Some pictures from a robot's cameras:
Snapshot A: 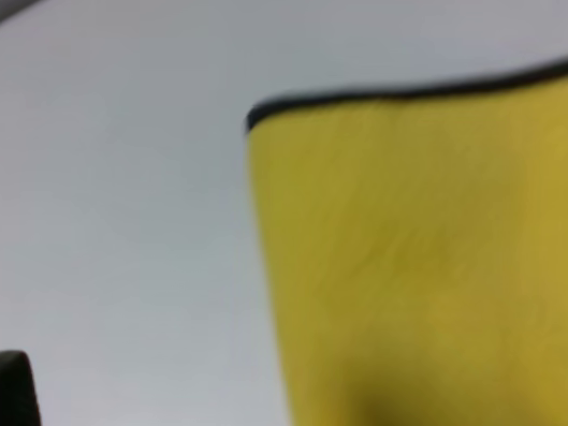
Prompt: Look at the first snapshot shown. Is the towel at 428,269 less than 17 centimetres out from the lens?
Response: nope

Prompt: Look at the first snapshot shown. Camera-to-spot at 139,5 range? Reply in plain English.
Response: Roughly 35.7 centimetres from the viewpoint.

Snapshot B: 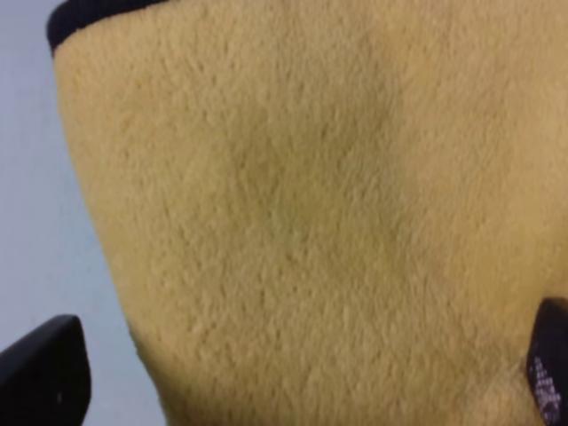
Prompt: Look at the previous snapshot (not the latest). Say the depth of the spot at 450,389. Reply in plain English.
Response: That's 24.4 centimetres.

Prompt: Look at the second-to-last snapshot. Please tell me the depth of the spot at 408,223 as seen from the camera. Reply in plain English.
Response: The camera is 26.8 centimetres from the spot at 408,223.

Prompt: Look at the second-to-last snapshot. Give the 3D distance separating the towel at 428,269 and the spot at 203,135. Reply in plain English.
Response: approx 13.1 centimetres

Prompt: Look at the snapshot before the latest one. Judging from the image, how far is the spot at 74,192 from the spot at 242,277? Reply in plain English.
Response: Around 10.0 centimetres.

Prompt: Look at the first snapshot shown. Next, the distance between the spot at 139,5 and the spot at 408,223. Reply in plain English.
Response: It comes to 19.6 centimetres.

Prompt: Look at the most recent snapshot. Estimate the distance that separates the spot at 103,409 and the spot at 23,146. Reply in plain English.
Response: Roughly 10.3 centimetres in a straight line.

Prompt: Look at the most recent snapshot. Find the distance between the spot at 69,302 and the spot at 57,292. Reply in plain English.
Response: Somewhere around 0.7 centimetres.

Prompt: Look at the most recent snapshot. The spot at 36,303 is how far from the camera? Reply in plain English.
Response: About 20.6 centimetres from the camera.

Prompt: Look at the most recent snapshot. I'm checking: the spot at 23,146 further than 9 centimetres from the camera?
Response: yep

